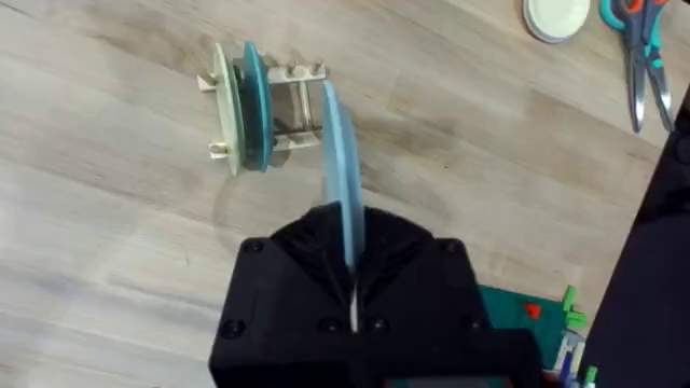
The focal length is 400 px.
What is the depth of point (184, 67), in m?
0.39
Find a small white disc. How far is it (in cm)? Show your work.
Position in the image: (557, 16)
Edges: (524, 21), (584, 21)
Span in the image = 584 - 524 = 60 px
True span: about 7.2 cm
Distance = focal length * true span / span in the image = 400 * 7.2 / 60 = 48.0 cm
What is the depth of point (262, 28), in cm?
40.4
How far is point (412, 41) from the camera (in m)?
0.44
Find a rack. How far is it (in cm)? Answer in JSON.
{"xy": [283, 106], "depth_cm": 41.7}
